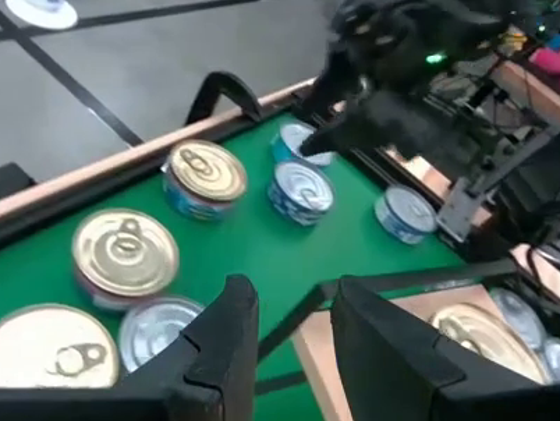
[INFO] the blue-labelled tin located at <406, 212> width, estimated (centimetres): 8
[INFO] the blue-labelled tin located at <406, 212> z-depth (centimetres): 63
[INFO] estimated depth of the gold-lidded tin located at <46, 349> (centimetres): 30
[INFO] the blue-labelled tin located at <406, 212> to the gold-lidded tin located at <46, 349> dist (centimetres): 49
